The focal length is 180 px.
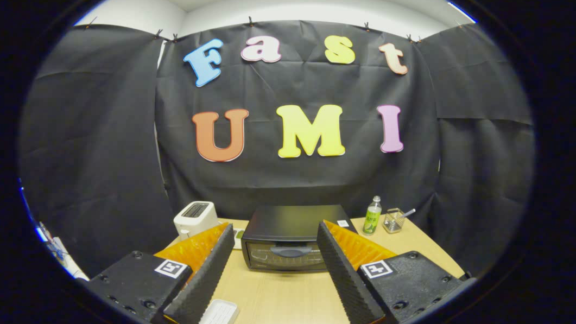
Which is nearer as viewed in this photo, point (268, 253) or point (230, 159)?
point (268, 253)

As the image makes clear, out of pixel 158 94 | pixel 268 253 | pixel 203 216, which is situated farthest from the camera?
pixel 158 94

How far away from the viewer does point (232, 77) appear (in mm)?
840

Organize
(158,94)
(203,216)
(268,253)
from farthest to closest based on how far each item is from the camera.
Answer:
(158,94)
(203,216)
(268,253)

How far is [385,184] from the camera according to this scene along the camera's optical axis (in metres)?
0.91

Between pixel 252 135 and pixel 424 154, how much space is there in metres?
1.07

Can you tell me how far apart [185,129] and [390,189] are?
4.156 ft

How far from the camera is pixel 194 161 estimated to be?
2.861 ft

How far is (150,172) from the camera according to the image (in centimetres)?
78.1

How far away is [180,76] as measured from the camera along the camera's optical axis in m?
0.81

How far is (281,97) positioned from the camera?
0.87 meters

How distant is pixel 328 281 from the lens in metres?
0.41

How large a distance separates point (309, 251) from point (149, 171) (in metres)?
0.95

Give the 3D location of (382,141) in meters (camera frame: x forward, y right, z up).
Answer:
(0.879, 0.536, 0.125)

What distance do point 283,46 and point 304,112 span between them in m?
0.51

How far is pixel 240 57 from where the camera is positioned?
825mm

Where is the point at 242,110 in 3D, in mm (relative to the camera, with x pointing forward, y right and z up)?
(864, -239, 312)

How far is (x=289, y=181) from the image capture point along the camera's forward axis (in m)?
0.90

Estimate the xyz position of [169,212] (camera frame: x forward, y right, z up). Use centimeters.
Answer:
(89.2, -76.2, -38.6)

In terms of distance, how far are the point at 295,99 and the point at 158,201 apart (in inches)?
41.69

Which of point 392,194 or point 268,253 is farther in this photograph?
point 392,194

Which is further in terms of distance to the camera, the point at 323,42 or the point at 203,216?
the point at 323,42

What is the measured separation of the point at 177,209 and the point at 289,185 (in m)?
0.75
